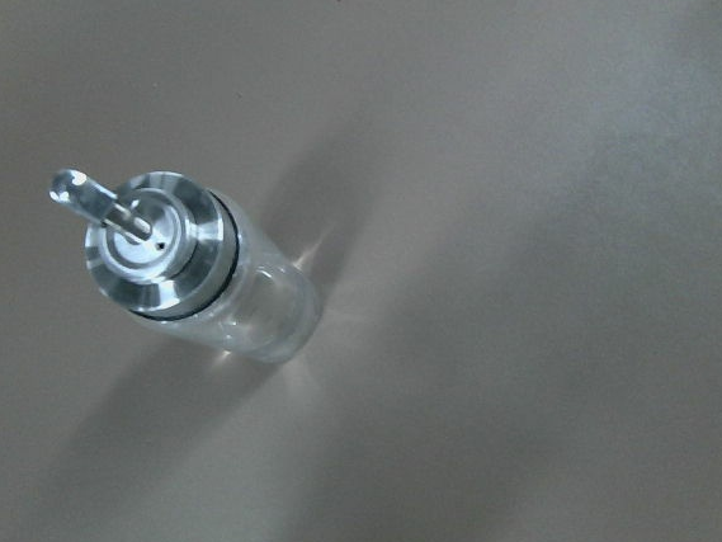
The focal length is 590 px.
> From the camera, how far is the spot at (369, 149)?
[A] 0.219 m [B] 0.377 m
[B] 0.377 m
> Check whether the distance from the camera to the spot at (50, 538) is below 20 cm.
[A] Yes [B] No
[B] No
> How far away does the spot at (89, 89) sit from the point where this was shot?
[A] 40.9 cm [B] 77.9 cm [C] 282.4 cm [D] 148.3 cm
[A] 40.9 cm
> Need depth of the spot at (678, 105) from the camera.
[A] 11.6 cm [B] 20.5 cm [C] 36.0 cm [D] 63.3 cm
[C] 36.0 cm
